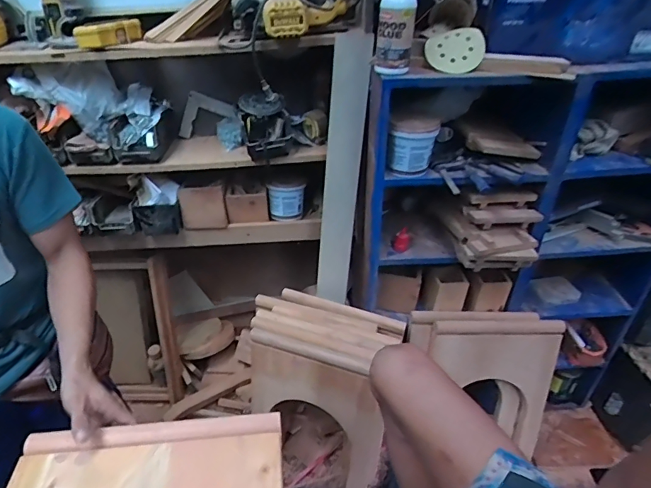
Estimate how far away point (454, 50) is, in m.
0.944
